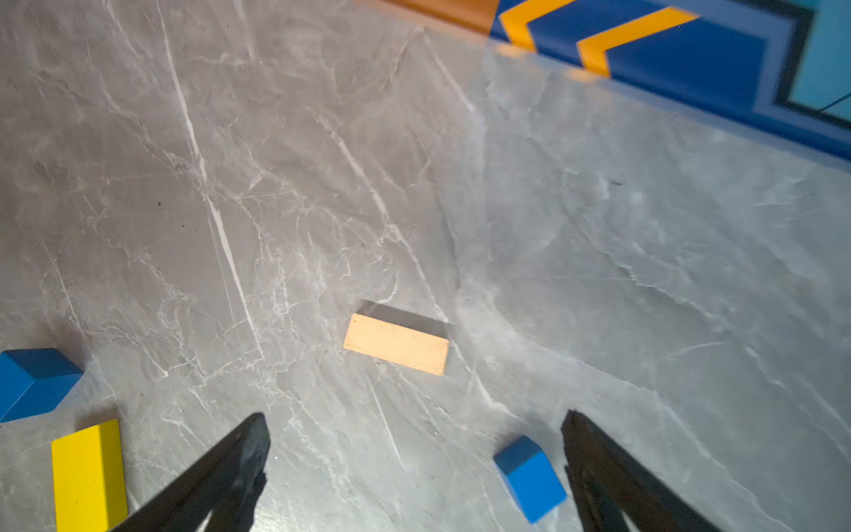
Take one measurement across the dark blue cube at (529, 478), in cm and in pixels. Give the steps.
True size ≈ 3.1 cm
Edges: (509, 491), (551, 466)
Apparent size = √((551 − 509)² + (491 − 466)²) = 49 px
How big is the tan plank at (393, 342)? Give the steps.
True size ≈ 7.5 cm
Edges: (348, 330), (446, 358)
Apparent size = √((446 − 348)² + (358 − 330)²) = 102 px
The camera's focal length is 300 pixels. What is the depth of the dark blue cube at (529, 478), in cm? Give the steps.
Distance = focal length × true size ÷ apparent size = 300 × 3.1 ÷ 49 = 19.0 cm
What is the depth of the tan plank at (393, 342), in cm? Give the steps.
Distance = focal length × true size ÷ apparent size = 300 × 7.5 ÷ 102 = 22.1 cm
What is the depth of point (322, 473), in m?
0.211
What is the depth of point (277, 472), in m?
0.210
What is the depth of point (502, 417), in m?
0.226
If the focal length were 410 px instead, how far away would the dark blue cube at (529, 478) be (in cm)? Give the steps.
Distance = focal length × true size ÷ apparent size = 410 × 3.1 ÷ 49 = 25.9 cm
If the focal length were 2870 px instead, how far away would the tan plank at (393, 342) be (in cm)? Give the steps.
Distance = focal length × true size ÷ apparent size = 2870 × 7.5 ÷ 102 = 211.0 cm
